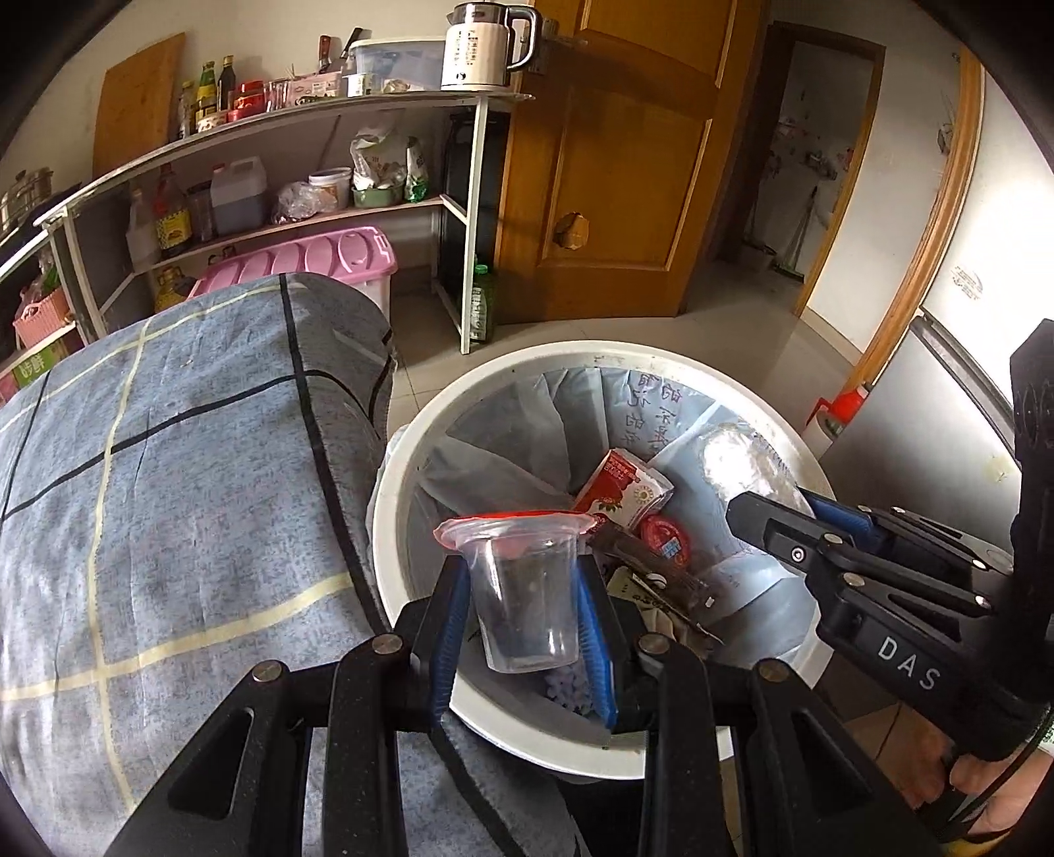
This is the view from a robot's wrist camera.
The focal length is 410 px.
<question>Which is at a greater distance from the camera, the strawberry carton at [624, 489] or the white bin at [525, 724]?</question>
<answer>The strawberry carton</answer>
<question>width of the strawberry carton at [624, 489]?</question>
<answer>Approx. 4.8 centimeters</answer>
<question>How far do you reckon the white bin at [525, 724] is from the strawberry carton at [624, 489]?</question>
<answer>Approx. 18.9 centimeters</answer>
